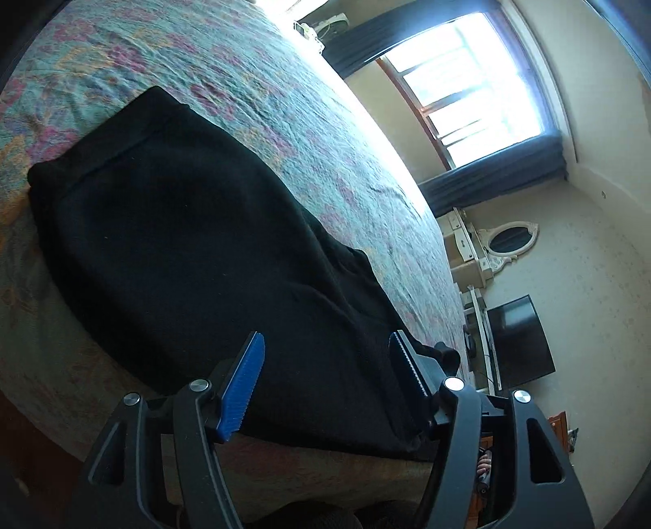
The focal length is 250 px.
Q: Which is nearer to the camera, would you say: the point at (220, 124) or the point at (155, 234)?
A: the point at (155, 234)
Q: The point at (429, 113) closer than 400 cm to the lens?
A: yes
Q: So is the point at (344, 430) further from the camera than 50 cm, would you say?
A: no
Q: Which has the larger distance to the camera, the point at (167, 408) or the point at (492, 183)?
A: the point at (492, 183)
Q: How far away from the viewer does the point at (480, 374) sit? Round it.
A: 174 cm
